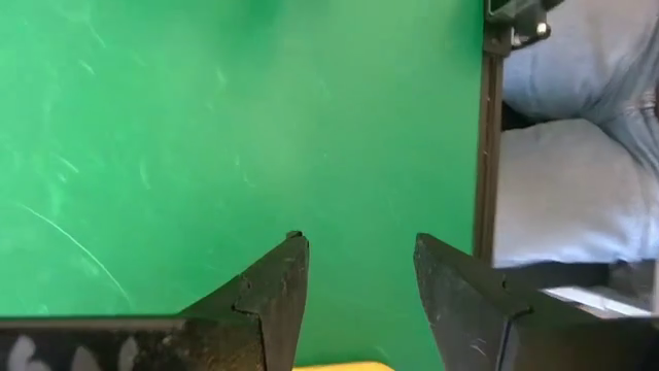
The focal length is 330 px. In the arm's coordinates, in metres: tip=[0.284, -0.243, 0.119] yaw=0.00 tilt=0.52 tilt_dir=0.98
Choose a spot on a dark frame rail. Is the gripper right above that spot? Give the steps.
Dark frame rail: at (490, 155)
Going straight down, the gripper lands at: (292, 230)
Offset right in the image ≈ 0.157 m
Offset up in the image ≈ 0.058 m
Image right, in the arm's axes = (cos(yaw), sin(yaw)) = (cos(0.00), sin(0.00)) = (1.000, 0.000)
Image up, in the arm's axes = (-sin(yaw), cos(yaw)) = (0.000, 1.000)
Move = offset right · image right + offset up · image up = 0.157 · (1.000, 0.000) + 0.058 · (0.000, 1.000) = (0.157, 0.058) m
Target = tip + move = (0.284, -0.243) + (0.157, 0.058) = (0.441, -0.185) m
Length of the move = √(0.157² + 0.058²) = 0.167 m
Lined up (within 0.02 m)? 0.167 ≥ 0.02, so no
